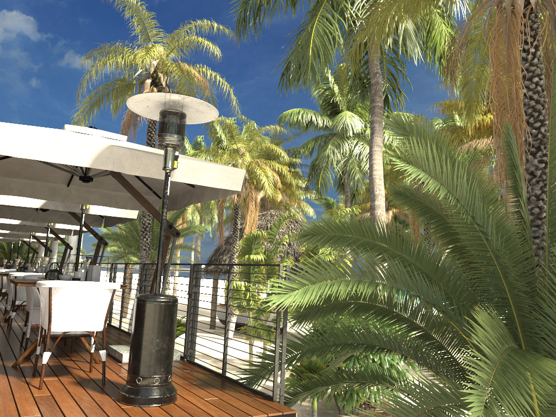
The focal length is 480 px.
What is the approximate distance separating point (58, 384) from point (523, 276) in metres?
4.03

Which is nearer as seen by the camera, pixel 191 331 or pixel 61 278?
pixel 61 278

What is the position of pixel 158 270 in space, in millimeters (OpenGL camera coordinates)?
(-871, -519, -3504)

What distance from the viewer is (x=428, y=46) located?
1353 cm

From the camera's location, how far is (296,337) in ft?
14.0

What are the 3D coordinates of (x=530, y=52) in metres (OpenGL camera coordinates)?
(3.40, 1.97, -6.47)

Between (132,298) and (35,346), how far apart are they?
4682 centimetres

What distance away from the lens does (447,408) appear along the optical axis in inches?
125

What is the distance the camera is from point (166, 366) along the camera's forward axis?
11.0 feet

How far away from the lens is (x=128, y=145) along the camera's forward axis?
4.34 metres

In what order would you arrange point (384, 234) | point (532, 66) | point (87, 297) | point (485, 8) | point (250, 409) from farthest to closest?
point (485, 8)
point (532, 66)
point (384, 234)
point (87, 297)
point (250, 409)

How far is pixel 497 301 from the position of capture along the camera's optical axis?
434cm

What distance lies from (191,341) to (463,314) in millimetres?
2652

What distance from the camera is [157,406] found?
3.21 metres

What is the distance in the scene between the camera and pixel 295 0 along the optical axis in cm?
1409

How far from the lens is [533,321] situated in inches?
151

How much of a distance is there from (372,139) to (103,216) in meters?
6.62

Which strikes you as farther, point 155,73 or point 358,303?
point 155,73

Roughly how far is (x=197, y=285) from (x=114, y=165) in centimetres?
163

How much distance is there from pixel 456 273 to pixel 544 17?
473cm

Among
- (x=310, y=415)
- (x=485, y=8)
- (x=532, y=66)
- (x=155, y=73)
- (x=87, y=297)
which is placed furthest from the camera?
(x=155, y=73)

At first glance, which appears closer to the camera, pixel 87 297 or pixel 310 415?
pixel 87 297

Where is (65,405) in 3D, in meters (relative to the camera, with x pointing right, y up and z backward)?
(-1.38, -1.34, -3.14)
